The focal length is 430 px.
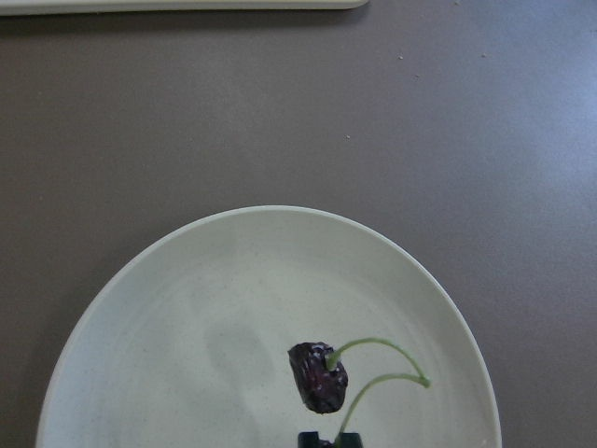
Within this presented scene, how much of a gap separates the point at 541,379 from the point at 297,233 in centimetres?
16.9

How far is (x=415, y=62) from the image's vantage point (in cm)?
32.4

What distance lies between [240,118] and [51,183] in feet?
0.360

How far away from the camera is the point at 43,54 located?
0.245 metres

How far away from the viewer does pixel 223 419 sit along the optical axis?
0.199m

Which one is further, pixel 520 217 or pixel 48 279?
pixel 520 217

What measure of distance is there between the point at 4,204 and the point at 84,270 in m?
0.051

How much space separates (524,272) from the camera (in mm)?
279

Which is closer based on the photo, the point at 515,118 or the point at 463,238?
the point at 463,238

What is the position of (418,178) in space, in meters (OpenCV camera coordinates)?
(0.078, -0.031, 0.284)

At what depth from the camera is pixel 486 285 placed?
26.8 cm

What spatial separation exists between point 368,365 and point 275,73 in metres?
0.190

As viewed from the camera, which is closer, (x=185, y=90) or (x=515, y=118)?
(x=185, y=90)

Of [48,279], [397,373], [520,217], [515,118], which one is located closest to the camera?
[48,279]

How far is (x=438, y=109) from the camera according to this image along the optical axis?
31.2 centimetres

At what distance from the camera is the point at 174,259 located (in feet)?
0.659

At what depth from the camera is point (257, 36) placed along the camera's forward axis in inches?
11.49

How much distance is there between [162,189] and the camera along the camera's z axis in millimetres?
235

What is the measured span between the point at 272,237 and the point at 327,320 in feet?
0.174

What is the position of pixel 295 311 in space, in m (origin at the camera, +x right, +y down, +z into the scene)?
(-0.002, 0.044, 0.226)

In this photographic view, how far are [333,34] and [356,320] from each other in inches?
8.06

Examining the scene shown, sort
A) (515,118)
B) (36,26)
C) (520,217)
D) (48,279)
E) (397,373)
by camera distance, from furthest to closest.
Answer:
(515,118), (520,217), (36,26), (397,373), (48,279)

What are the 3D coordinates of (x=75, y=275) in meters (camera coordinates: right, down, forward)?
(-0.107, 0.024, 0.208)
